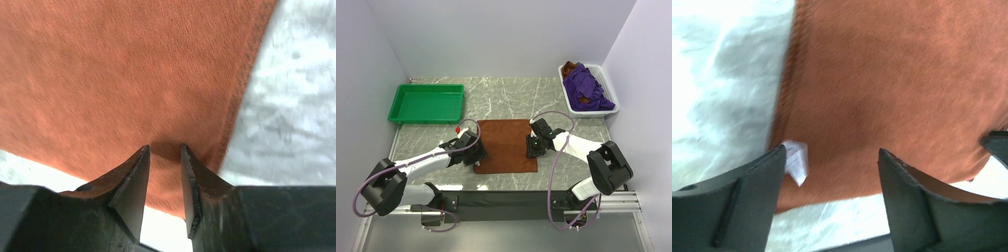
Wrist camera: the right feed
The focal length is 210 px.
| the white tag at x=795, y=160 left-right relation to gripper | left |
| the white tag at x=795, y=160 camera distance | 0.165 m |
